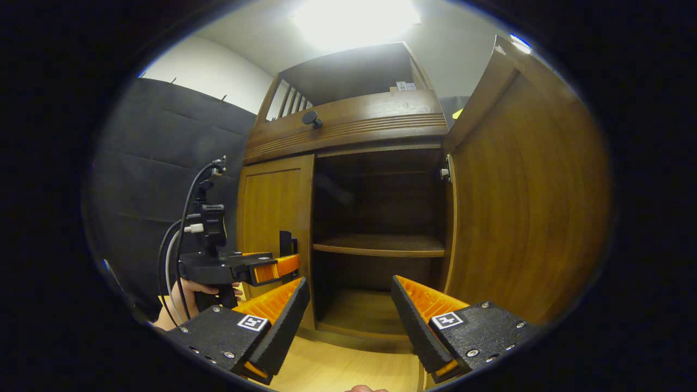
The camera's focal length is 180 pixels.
In this picture, how far from the camera is pixel (234, 171), in metres? No need to be exact.
1.03 m.
Find the depth of pixel (276, 322). In metres, please. No need to be exact.
0.07 m.
Can you see whether pixel (230, 237) or pixel (436, 312) is farther from the camera?
Pixel (230, 237).
Range to pixel (236, 136), in metres? No need to be exact.
1.03 m.
Pixel (236, 153): more than 3 m from the lens or not? Write 1 for yes and 0 for no.
0
quick q: pixel (243, 118) under 0.6 m from the cam? Write 1 for yes and 0 for no.
0
